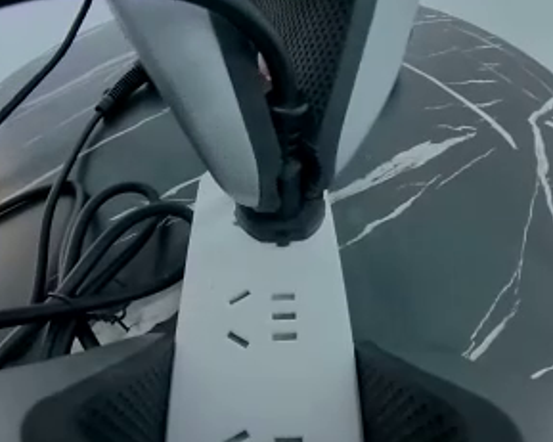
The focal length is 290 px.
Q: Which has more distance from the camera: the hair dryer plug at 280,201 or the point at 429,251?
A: point at 429,251
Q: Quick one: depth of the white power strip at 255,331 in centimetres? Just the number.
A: 9.2
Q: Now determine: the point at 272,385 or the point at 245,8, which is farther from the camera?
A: point at 272,385
